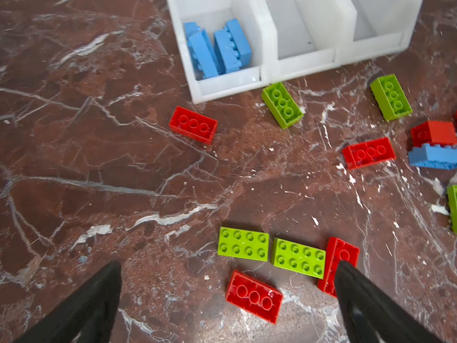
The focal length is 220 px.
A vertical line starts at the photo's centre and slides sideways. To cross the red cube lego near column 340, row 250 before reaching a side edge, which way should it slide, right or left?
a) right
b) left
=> a)
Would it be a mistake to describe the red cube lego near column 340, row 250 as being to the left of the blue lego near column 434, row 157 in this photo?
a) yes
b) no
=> b)
